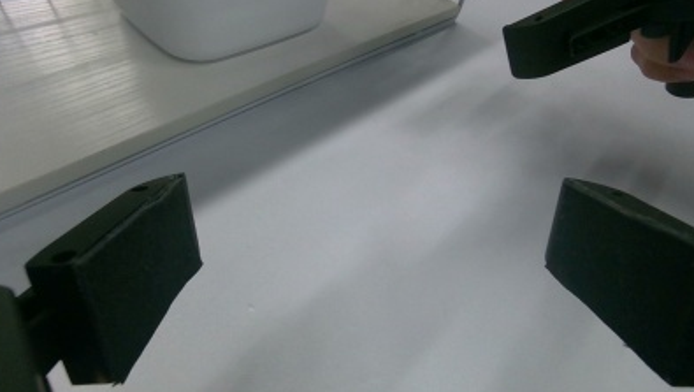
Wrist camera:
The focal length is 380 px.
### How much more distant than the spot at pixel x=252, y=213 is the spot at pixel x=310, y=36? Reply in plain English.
I'd say 76 millimetres.

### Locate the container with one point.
x=220, y=16

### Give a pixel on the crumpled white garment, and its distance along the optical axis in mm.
I can't spot any crumpled white garment.

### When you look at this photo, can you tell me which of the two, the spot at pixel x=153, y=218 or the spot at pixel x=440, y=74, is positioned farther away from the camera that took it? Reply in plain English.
The spot at pixel x=440, y=74 is the more distant one.

